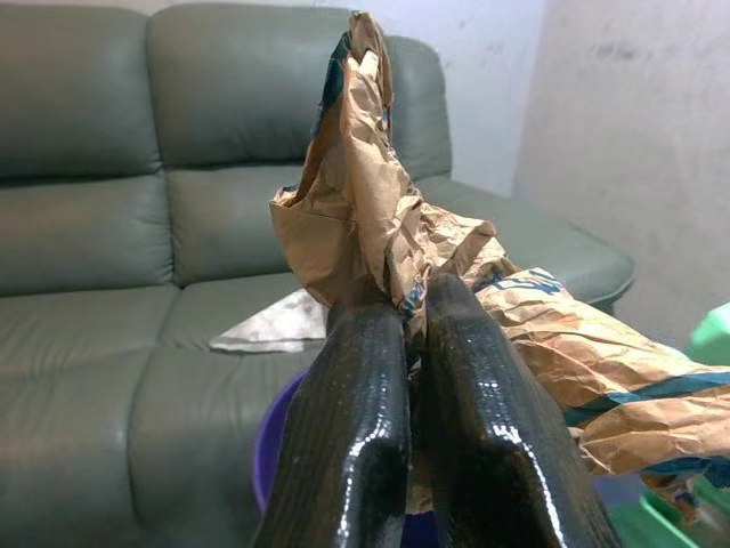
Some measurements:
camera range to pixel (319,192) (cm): 11.1
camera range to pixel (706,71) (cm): 89.8
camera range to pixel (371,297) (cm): 8.7
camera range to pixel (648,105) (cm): 101.7
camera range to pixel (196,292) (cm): 94.4
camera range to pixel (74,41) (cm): 91.8
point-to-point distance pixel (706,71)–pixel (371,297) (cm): 112.0
